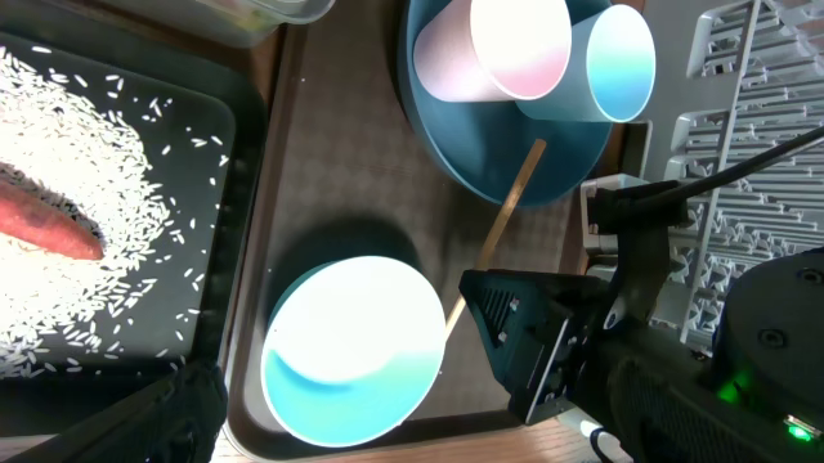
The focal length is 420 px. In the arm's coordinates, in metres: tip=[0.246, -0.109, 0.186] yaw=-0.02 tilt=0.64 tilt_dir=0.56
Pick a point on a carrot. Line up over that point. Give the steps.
Carrot: pixel (32, 223)
Spot straight below the gripper: (251, 254)
Gap right in the image ≈ -0.096 m
Gap up in the image ≈ 0.023 m
Image right, in the arm's axes = (cos(yaw), sin(yaw)) = (cos(-0.02), sin(-0.02)) = (1.000, -0.020)
Image up, in the arm's axes = (-sin(yaw), cos(yaw)) = (0.020, 1.000)
Move = gap right × image right + gap up × image up = -0.096 × (1.000, -0.020) + 0.023 × (0.020, 1.000) = (-0.096, 0.025) m
New position = tip + move = (0.246, -0.109) + (-0.096, 0.025) = (0.150, -0.084) m
Length of the move = √((-0.096)² + 0.025²) = 0.099 m
Already lined up (within 0.02 m)? 0.099 ≥ 0.02, so no
